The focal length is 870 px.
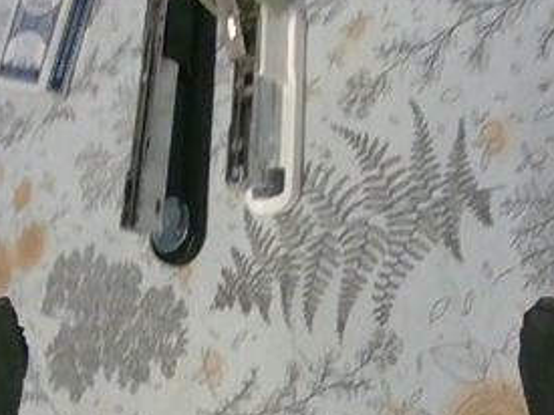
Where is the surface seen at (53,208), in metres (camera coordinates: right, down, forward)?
(-0.140, 0.001, 0.547)

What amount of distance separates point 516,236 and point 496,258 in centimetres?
1.2

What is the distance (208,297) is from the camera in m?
0.446

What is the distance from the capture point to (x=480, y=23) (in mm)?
374

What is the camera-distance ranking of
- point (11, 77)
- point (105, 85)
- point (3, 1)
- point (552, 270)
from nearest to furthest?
point (552, 270) → point (105, 85) → point (11, 77) → point (3, 1)

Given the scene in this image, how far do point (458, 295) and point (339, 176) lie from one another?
0.085m

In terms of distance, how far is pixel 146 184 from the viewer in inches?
17.74

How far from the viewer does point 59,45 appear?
550 mm

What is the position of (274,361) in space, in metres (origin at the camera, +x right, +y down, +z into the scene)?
(-0.001, 0.072, 0.409)

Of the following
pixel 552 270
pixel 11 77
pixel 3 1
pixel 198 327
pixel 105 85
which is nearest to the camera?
pixel 552 270

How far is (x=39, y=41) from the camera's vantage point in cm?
56.1

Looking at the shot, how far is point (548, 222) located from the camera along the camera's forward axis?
336 millimetres

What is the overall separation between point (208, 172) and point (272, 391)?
12.3cm

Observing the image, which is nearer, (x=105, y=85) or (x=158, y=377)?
(x=158, y=377)

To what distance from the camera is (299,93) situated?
0.434 m

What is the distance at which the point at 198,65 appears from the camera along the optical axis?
0.470 metres

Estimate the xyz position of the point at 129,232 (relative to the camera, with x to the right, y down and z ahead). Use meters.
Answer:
(-0.084, 0.014, 0.497)

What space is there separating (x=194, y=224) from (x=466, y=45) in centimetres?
16.6

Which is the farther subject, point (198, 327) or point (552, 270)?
point (198, 327)

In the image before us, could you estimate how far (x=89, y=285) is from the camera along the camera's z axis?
51.0 cm

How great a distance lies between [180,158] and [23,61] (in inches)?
6.88

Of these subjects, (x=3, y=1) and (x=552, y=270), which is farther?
(x=3, y=1)

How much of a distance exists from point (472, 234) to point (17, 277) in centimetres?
32.0
